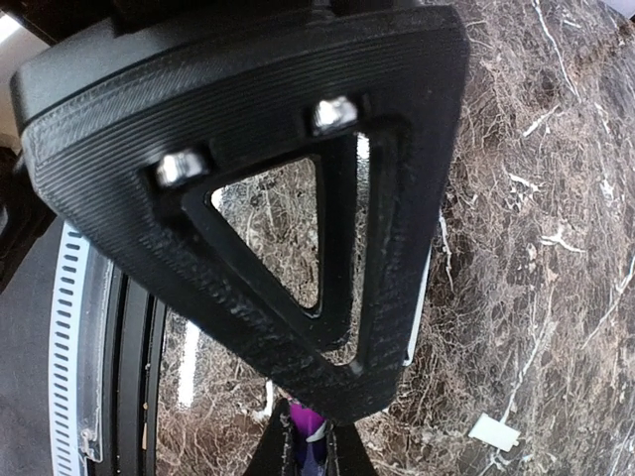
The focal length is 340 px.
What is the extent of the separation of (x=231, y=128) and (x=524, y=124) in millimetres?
375

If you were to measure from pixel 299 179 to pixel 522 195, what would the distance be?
0.222 meters

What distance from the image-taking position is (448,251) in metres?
0.283

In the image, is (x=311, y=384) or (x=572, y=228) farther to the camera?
(x=572, y=228)

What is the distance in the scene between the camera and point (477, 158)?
0.294 meters

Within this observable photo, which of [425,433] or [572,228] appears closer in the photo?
[425,433]

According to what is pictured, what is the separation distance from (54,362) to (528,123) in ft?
1.809

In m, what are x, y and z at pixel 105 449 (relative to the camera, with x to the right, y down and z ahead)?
(-0.198, 0.206, 0.248)

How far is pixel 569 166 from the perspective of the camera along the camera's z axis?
0.979 feet

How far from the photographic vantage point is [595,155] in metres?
0.302

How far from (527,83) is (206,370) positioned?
449mm

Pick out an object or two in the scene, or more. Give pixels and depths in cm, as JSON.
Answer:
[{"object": "purple battery", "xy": [310, 428], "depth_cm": 7.6}]

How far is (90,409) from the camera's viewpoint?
0.252m

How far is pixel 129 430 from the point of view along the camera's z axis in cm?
25.4

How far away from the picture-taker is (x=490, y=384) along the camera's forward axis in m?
0.269

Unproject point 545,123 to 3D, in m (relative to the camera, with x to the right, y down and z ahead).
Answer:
(0.267, -0.130, 0.303)

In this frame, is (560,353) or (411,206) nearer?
(411,206)

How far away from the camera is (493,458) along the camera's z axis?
25.9cm
